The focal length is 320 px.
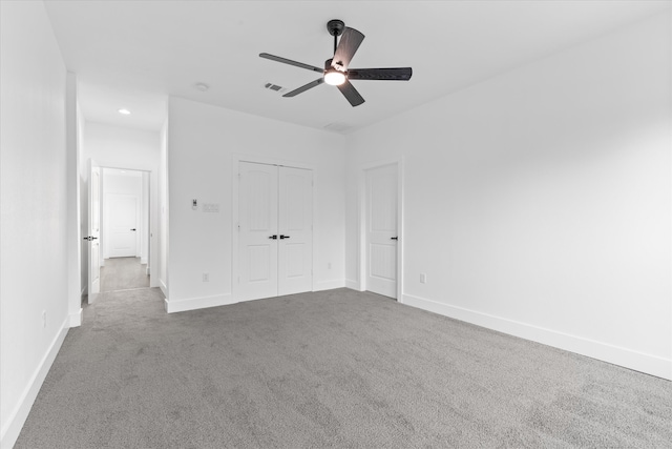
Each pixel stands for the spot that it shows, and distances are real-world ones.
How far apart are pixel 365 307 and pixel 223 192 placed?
8.40 ft

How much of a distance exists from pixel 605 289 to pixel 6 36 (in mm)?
4472

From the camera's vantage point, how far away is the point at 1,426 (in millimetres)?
1559

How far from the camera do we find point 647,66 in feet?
8.36

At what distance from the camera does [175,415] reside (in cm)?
193

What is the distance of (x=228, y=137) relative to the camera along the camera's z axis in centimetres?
459

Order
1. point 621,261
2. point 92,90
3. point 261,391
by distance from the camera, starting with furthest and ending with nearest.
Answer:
point 92,90, point 621,261, point 261,391

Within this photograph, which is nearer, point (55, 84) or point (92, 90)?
point (55, 84)

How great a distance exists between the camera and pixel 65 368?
8.29ft

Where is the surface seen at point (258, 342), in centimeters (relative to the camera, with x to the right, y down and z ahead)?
(-75, 114, 311)

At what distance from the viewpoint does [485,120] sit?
12.0 ft

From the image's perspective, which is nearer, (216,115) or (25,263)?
(25,263)

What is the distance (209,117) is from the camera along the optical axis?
4430mm

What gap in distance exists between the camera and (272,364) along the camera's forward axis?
263 centimetres

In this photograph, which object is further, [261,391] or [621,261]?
[621,261]

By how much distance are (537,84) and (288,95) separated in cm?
247

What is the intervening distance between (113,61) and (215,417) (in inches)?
136

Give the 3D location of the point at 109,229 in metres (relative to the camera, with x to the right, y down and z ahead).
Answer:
(-7.19, 0.17, 10.20)

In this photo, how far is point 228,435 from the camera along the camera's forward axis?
69.0 inches

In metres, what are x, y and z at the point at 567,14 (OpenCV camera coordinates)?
(1.78, -1.62, 2.47)

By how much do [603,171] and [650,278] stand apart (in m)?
0.92

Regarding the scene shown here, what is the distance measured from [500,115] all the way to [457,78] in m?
0.63

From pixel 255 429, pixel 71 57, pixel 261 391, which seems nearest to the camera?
pixel 255 429
